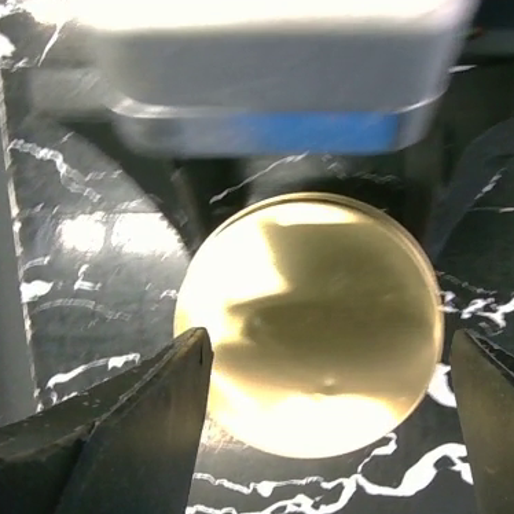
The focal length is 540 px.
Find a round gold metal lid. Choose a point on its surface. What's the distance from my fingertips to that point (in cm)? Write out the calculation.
Where the fingertips would meet: pixel (330, 341), depth ≈ 14.9 cm
Round gold metal lid: pixel (311, 289), depth ≈ 16.0 cm
Forward = object depth − fingertip depth = 16.0 − 14.9 = 1.1 cm
Right of the fingertips ≈ -0.6 cm
Down from the fingertips ≈ -1.4 cm
Straight-line distance = √(forward² + right² + down²) = √(1.1² + (-0.6)² + (-1.4)²) = 1.9 cm
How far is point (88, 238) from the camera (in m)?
0.229
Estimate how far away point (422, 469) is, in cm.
24.6
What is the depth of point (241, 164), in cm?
22.4
